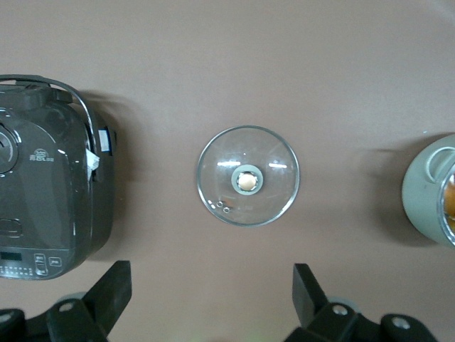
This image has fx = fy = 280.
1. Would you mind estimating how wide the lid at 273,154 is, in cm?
24.3
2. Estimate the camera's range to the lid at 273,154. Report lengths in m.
0.642
